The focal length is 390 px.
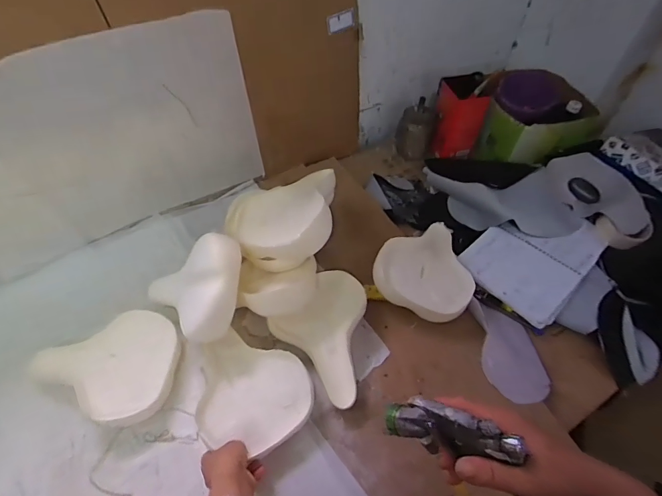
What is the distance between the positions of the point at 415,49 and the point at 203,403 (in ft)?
3.325

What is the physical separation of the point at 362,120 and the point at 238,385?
851 mm

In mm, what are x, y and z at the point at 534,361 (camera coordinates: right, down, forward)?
(367, 205, 696)

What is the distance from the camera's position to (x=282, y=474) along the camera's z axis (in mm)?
601

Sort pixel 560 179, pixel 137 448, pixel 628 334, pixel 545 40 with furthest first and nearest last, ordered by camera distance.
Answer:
1. pixel 545 40
2. pixel 560 179
3. pixel 628 334
4. pixel 137 448

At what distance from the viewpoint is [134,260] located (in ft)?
2.943

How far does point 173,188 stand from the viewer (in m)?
0.899

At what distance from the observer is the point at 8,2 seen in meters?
0.575

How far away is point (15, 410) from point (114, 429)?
0.227 metres

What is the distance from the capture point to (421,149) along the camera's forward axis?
42.63 inches

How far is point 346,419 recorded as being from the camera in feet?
2.173

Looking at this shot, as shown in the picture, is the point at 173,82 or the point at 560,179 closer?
the point at 173,82

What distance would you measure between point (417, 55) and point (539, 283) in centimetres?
70.3

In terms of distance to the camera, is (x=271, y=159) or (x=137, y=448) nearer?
(x=137, y=448)

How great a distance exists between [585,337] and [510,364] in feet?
0.569

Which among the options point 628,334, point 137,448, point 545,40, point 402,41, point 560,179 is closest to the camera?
point 137,448

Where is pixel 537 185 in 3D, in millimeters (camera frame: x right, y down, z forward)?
(488, -148, 915)

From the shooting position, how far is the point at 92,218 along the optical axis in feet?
2.789

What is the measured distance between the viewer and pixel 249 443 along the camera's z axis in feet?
2.025

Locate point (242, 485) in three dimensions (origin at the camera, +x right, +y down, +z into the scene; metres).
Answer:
(-0.110, 0.296, 0.482)

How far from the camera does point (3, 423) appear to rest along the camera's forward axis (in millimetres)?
694

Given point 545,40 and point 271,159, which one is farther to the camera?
point 545,40

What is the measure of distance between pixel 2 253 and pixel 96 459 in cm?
47.6
